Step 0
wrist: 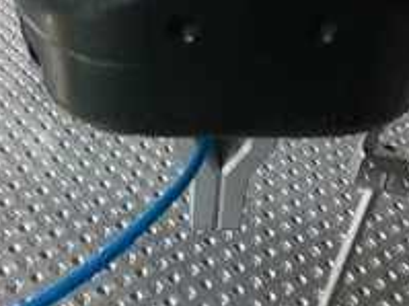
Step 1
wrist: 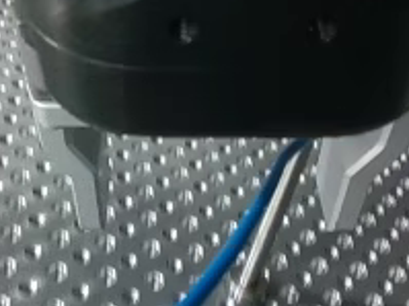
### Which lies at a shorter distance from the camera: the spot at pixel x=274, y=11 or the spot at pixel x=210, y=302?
the spot at pixel x=274, y=11

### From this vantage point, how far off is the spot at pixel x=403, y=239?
~32.7 centimeters

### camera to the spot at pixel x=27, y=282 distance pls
~23.8 centimeters

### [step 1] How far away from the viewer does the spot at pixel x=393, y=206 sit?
~35.2 centimeters

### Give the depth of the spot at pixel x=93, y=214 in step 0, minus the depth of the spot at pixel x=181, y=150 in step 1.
6.9 centimeters

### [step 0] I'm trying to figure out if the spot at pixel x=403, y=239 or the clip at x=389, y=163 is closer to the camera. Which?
the clip at x=389, y=163

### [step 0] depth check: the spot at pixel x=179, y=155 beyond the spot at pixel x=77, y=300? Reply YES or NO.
YES

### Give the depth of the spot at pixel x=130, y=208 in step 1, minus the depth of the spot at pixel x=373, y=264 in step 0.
-13.5 centimeters

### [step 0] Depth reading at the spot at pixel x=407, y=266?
~42.7 centimeters

